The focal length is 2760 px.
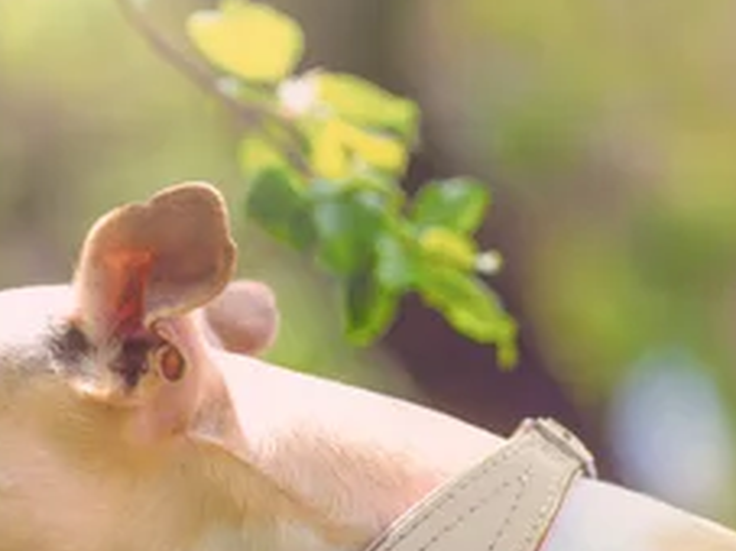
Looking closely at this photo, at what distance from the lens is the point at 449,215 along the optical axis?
3307 millimetres

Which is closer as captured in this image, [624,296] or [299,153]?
[299,153]

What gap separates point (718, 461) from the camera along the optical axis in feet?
50.1

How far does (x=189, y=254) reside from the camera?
8.37 feet

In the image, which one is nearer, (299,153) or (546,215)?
(299,153)

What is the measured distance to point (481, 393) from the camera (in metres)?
10.6

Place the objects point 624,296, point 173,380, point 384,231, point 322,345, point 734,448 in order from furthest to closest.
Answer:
point 734,448 > point 624,296 > point 322,345 > point 384,231 > point 173,380

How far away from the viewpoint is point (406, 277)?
3.12m

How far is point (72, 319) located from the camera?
2.64 m

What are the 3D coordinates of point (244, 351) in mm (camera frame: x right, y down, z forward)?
(-136, 84, 3052)

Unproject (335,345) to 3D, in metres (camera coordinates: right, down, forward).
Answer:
(-0.08, 0.17, 6.76)

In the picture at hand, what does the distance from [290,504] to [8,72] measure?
6.59m

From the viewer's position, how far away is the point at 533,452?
2587 millimetres

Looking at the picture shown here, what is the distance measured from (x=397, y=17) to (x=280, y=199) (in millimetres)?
5658

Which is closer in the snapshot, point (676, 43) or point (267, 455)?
point (267, 455)

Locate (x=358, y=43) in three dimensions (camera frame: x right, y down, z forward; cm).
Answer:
(-3, -72, 867)

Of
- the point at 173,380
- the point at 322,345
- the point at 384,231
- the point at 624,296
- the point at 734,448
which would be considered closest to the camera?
the point at 173,380

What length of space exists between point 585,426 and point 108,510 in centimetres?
852

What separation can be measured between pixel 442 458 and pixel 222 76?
0.88 m

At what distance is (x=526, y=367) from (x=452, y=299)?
24.2 feet

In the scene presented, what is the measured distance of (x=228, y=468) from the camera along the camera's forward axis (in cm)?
262

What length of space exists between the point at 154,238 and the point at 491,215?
26.7 feet

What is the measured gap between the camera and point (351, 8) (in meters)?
8.53
